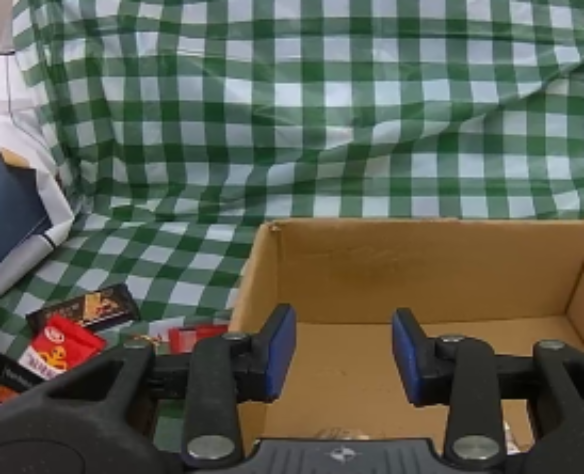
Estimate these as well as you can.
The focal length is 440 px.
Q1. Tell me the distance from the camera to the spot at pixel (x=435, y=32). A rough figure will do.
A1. Somewhere near 50cm.

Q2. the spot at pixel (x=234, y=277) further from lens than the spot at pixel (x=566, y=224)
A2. yes

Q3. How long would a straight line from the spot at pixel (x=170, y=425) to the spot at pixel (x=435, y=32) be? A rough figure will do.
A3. Best guess: 52cm.

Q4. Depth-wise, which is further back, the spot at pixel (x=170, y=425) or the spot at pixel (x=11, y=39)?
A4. That would be the spot at pixel (x=11, y=39).

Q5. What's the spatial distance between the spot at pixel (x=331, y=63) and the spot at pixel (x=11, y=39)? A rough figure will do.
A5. Somewhere around 45cm.

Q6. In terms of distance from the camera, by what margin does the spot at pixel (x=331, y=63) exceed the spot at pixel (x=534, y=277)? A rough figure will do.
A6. My estimate is 19cm.

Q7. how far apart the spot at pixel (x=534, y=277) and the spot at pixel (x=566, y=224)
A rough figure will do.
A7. That's roughly 6cm.

